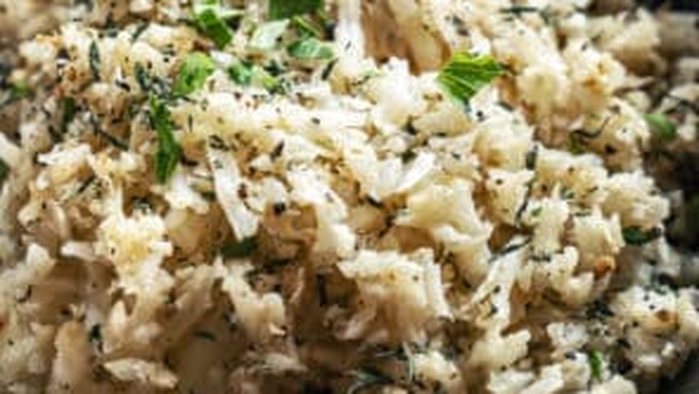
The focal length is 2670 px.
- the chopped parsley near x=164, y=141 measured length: 1.5 cm
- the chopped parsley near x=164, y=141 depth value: 48.1 cm
